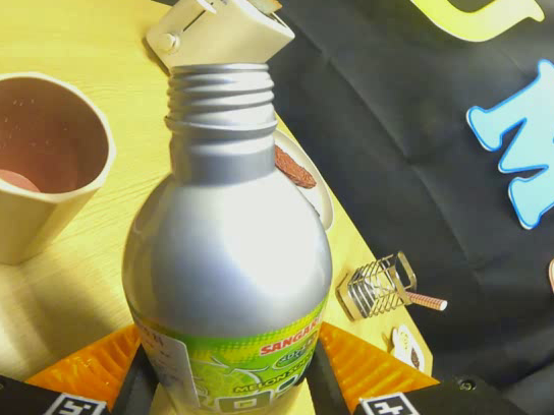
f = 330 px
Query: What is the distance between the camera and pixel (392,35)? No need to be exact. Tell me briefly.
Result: 0.61 m from the camera.
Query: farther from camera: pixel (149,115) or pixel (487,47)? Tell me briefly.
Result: Pixel (487,47).
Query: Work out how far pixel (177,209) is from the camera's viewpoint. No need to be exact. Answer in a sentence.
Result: The depth is 0.08 m.
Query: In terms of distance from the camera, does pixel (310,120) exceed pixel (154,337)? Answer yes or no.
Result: Yes
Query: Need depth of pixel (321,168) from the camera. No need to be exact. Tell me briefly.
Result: About 0.77 m from the camera.
